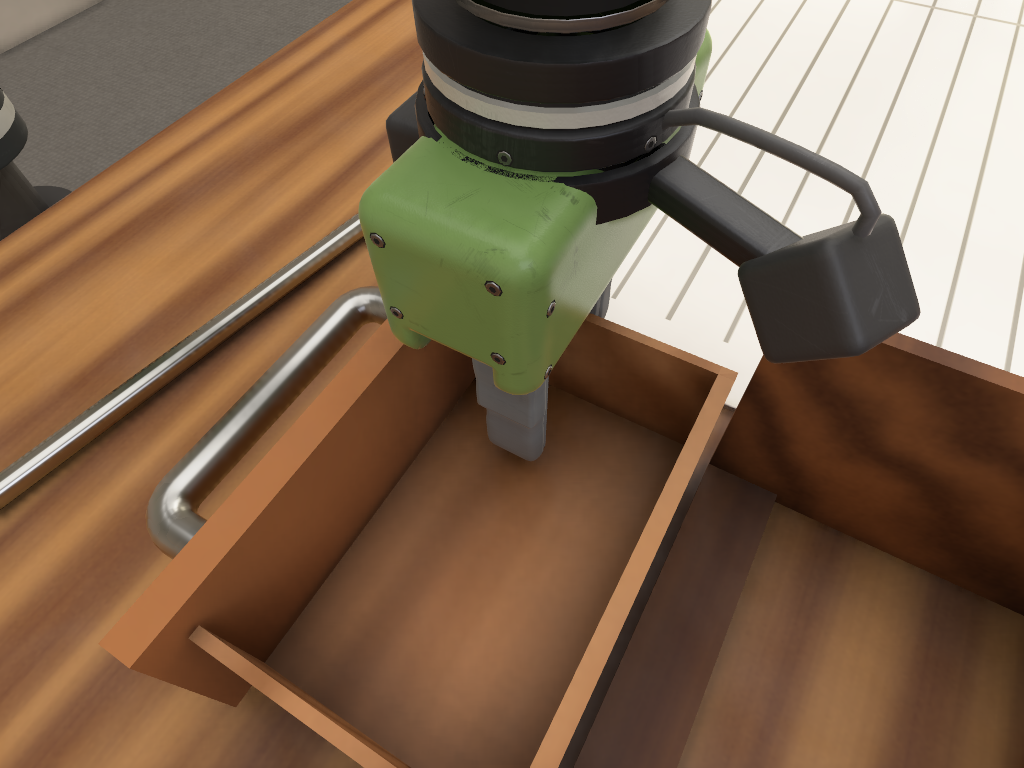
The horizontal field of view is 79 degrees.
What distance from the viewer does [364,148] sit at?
0.424 m

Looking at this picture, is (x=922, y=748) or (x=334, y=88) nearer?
(x=922, y=748)

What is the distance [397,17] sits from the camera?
1.726 feet

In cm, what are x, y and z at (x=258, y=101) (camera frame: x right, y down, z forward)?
(-18.6, -20.7, 45.9)

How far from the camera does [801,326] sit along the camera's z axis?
127mm

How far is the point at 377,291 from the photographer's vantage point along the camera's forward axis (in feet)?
0.876

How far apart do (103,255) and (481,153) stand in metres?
0.332

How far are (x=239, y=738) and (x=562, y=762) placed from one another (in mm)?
116

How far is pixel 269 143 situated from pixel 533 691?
1.269 ft

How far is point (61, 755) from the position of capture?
224 mm

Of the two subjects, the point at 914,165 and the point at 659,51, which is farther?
the point at 914,165

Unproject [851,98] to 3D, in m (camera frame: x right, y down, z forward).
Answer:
(0.236, -0.198, 0.435)

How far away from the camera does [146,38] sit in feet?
6.738

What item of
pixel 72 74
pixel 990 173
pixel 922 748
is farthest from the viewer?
pixel 72 74

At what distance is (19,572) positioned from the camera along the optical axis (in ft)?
0.861

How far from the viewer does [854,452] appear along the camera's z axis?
222 millimetres

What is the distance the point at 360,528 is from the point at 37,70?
2.453 metres

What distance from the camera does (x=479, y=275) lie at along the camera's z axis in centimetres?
13.0

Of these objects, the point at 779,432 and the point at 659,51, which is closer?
the point at 659,51

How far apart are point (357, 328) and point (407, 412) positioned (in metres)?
0.050

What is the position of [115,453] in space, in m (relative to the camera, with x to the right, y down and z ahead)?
(-0.186, 0.033, 0.294)

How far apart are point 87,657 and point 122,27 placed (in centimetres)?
254.0

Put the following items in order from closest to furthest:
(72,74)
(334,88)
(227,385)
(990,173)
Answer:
(227,385) < (990,173) < (334,88) < (72,74)
